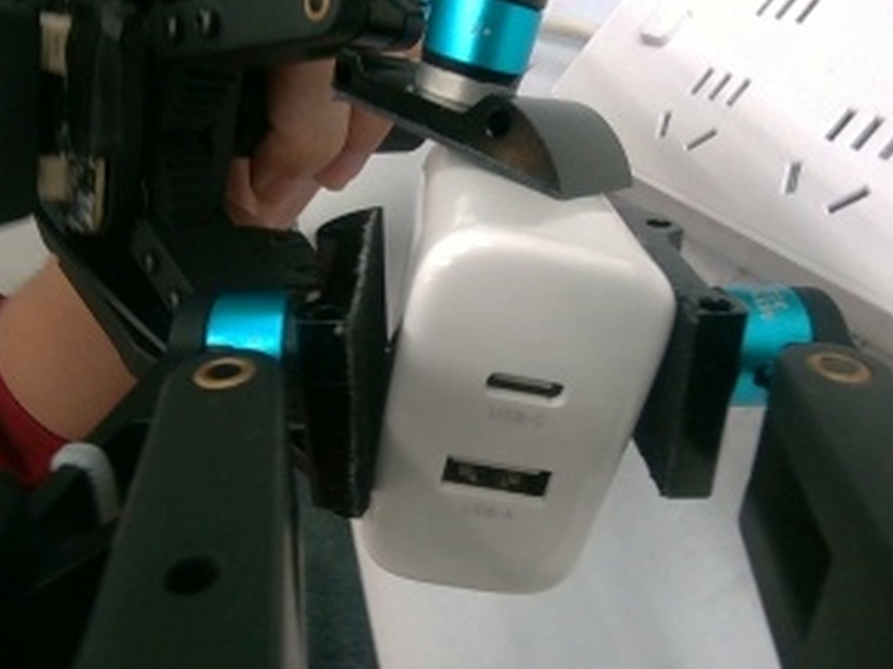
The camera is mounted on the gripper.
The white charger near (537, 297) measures 3.3 cm across.
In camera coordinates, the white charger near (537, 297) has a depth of 8.4 cm.
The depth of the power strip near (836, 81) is 14.7 cm.
